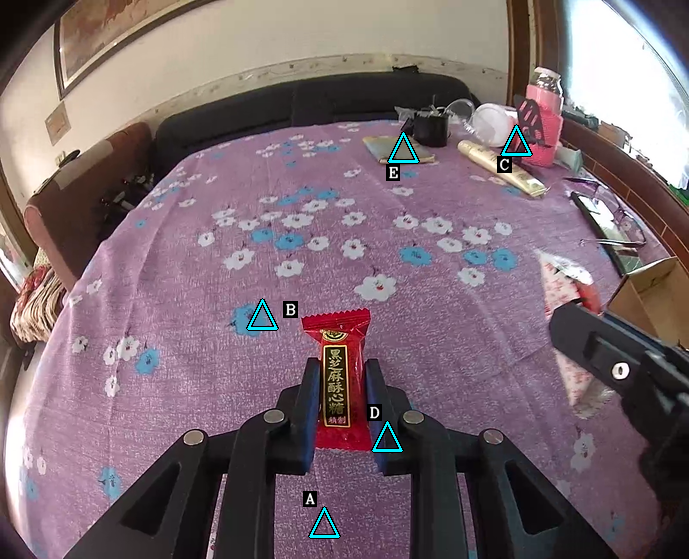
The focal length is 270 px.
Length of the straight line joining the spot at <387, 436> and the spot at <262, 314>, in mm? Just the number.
118
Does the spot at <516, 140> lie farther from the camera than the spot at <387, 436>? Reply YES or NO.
YES.
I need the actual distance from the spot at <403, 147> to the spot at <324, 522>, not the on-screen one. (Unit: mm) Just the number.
428
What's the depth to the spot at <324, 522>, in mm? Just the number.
86
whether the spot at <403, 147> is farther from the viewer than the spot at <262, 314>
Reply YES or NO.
YES.
